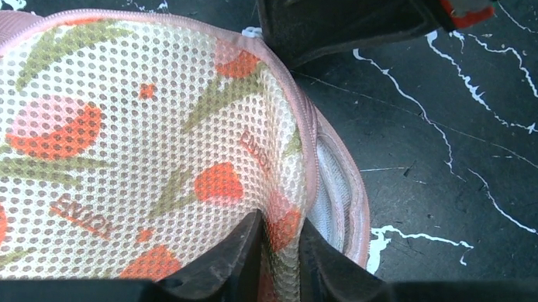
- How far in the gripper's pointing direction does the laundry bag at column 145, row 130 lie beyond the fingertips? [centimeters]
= 1.2
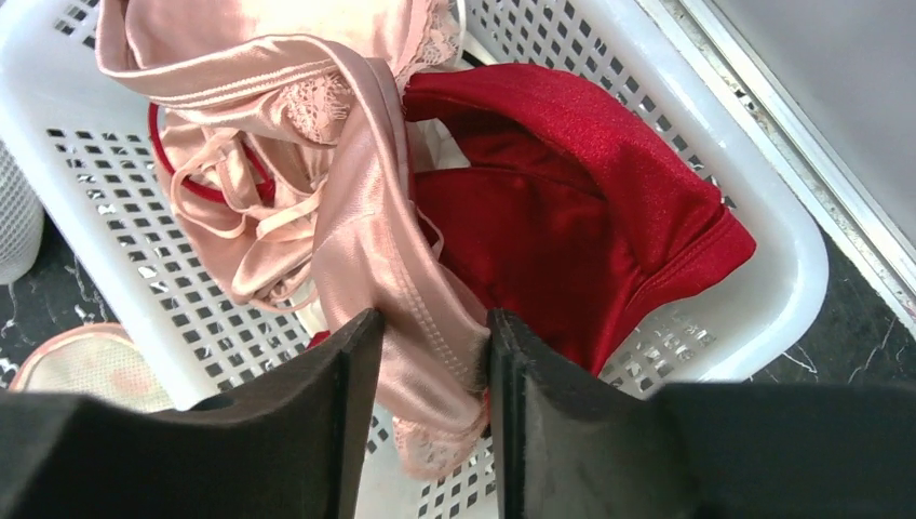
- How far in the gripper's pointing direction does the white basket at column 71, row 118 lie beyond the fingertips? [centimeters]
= 14.7
